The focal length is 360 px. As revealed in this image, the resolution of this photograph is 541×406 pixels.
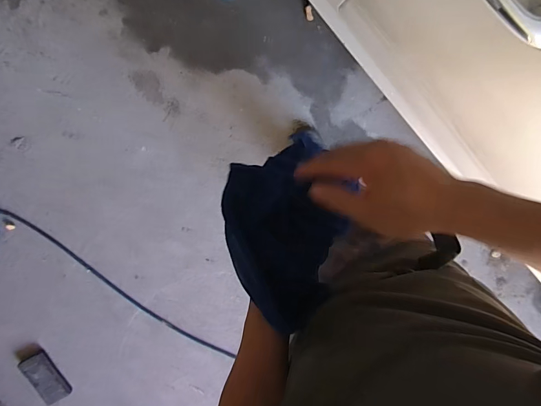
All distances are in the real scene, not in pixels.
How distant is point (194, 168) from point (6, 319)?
863 mm

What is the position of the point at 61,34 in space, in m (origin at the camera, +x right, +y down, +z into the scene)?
(-0.732, -0.589, 1.275)

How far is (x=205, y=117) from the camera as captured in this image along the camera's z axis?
1295 millimetres

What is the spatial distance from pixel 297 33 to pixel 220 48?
0.269 meters

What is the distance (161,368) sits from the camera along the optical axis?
54.73 inches

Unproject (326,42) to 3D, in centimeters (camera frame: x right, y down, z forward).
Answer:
(18.9, -54.1, 126.2)

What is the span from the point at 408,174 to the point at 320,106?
1048 millimetres

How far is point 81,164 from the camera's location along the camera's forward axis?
1298 mm

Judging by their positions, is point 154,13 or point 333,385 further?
point 154,13

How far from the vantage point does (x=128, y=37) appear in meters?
1.271

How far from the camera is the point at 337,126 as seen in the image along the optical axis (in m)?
1.324

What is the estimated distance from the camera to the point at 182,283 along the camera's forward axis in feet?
4.468

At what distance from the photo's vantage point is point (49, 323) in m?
1.297

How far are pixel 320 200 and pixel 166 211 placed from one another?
108.8cm

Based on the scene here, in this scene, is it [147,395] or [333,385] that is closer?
[333,385]

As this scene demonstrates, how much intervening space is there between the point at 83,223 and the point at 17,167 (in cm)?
29.7

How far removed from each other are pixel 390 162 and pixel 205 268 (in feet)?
3.732

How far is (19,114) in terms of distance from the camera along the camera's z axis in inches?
49.86

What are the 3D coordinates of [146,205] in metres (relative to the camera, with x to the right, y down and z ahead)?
(-0.458, 0.009, 1.331)

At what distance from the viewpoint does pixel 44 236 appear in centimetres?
130.4
